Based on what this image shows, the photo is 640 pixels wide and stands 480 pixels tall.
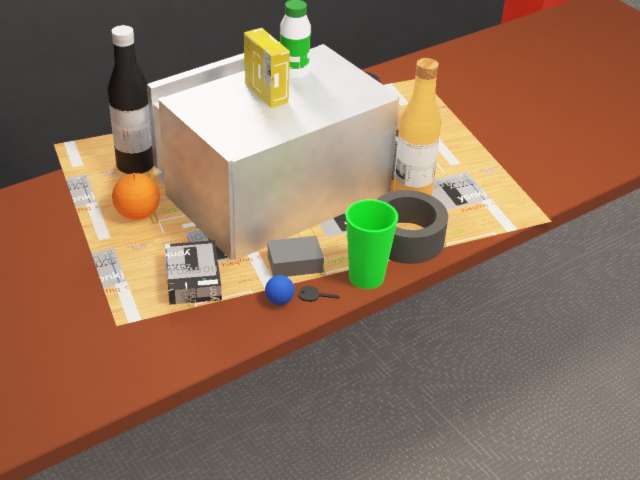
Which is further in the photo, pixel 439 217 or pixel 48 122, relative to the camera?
pixel 48 122

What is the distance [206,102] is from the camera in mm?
1408

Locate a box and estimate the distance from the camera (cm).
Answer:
[193,272], 134.4 cm

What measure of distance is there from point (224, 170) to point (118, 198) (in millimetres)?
201

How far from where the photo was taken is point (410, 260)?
1.412 meters

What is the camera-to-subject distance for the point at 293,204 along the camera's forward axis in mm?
1418

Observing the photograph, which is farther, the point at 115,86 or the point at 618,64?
the point at 618,64

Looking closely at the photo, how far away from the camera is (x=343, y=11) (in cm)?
210.3

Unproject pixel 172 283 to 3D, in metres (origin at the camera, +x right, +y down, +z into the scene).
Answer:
(-0.195, 0.057, 1.326)

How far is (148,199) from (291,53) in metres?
0.293

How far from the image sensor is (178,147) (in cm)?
141.4

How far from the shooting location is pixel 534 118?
1722mm

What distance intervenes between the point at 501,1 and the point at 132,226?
1281 mm

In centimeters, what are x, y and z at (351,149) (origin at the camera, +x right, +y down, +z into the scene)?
(4.5, -12.9, 143.1)

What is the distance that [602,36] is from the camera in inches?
77.22

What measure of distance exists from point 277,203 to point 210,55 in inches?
26.12

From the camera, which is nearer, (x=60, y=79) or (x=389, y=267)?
(x=389, y=267)

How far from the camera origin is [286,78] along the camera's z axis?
1.386m
